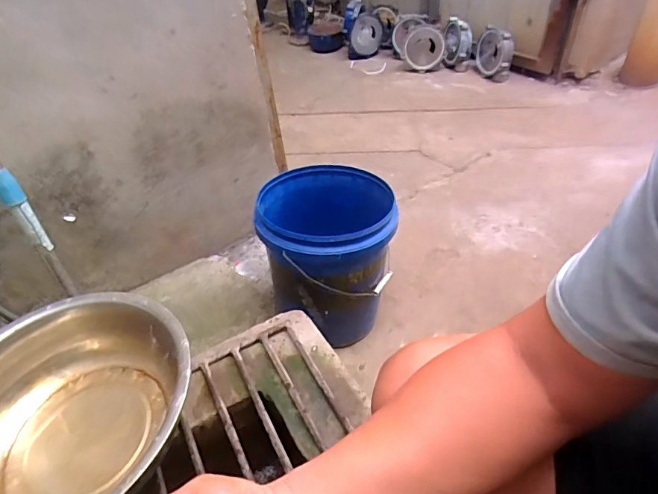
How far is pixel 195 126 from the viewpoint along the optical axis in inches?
39.87

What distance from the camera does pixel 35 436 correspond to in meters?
0.69

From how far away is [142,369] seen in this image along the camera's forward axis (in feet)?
2.50

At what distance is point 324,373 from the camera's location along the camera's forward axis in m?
0.73

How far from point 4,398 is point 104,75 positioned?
23.68 inches

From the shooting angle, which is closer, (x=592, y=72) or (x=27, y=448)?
(x=27, y=448)

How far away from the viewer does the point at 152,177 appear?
3.342 ft

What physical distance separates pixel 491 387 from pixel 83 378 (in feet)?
2.32

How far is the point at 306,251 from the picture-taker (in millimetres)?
817

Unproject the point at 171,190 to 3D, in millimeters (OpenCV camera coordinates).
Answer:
(-386, -138, 1066)

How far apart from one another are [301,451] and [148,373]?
0.31m

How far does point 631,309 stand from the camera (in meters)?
0.26

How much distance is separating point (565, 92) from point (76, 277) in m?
2.09

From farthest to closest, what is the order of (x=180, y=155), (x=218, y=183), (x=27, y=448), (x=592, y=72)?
1. (x=592, y=72)
2. (x=218, y=183)
3. (x=180, y=155)
4. (x=27, y=448)

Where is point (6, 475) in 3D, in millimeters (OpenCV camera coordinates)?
(-482, 341, 648)

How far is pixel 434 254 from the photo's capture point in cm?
125.2

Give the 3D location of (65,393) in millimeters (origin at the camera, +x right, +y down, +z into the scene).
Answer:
(-448, 249, 737)

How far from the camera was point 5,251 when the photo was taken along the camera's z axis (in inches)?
37.05

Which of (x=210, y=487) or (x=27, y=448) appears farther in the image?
(x=27, y=448)

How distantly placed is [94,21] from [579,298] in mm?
920

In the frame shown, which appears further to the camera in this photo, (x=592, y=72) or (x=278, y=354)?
(x=592, y=72)

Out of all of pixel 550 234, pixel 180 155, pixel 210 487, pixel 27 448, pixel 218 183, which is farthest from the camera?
pixel 550 234

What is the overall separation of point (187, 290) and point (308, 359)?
0.49 metres
